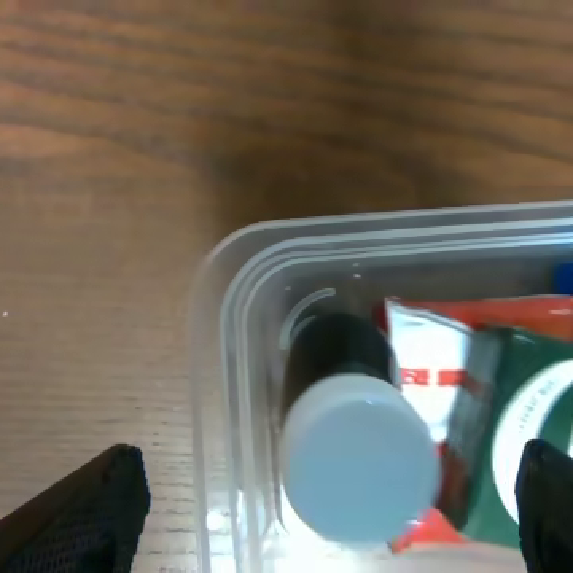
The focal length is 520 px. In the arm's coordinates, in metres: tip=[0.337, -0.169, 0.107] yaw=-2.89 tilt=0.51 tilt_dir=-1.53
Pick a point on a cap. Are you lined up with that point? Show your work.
Cap: pixel (358, 459)
Spot straight below the gripper: (312, 464)
Error right in the image ≈ 0.008 m
Error up in the image ≈ 0.001 m
Image right, in the arm's axes = (cos(yaw), sin(yaw)) = (cos(-2.89), sin(-2.89)) = (-0.969, -0.249)
Image up, in the arm's axes = (-sin(yaw), cos(yaw)) = (0.249, -0.969)
Move = error right × image right + error up × image up = 0.008 × (-0.969, -0.249) + 0.001 × (0.249, -0.969) = (-0.008, -0.003) m
Target = tip + move = (0.337, -0.169) + (-0.008, -0.003) = (0.329, -0.172) m
Distance to move = √((-0.008)² + (-0.003)²) = 0.009 m
Lined up (within 0.02 m)? 0.009 < 0.02, so yes
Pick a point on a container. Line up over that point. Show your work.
Container: pixel (465, 253)
Spot straight below the gripper: (312, 464)
Error right in the image ≈ 0.076 m
Error up in the image ≈ 0.054 m
Image right, in the arm's axes = (cos(yaw), sin(yaw)) = (cos(-2.89), sin(-2.89)) = (-0.969, -0.249)
Image up, in the arm's axes = (-sin(yaw), cos(yaw)) = (0.249, -0.969)
Move = error right × image right + error up × image up = 0.076 × (-0.969, -0.249) + 0.054 × (0.249, -0.969) = (-0.060, -0.071) m
Target = tip + move = (0.337, -0.169) + (-0.060, -0.071) = (0.277, -0.240) m
Distance to move = √((-0.060)² + (-0.071)²) = 0.093 m
Already lined up (within 0.02 m)? 0.093 ≥ 0.02, so no
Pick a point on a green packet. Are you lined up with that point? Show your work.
Green packet: pixel (557, 390)
Spot straight below the gripper: (312, 464)
Error right in the image ≈ 0.082 m
Error up in the image ≈ 0.005 m
Image right, in the arm's axes = (cos(yaw), sin(yaw)) = (cos(-2.89), sin(-2.89)) = (-0.969, -0.249)
Image up, in the arm's axes = (-sin(yaw), cos(yaw)) = (0.249, -0.969)
Move = error right × image right + error up × image up = 0.082 × (-0.969, -0.249) + 0.005 × (0.249, -0.969) = (-0.078, -0.025) m
Target = tip + move = (0.337, -0.169) + (-0.078, -0.025) = (0.259, -0.194) m
Distance to move = √((-0.078)² + (-0.025)²) = 0.082 m
Lined up (within 0.02 m)? 0.082 ≥ 0.02, so no
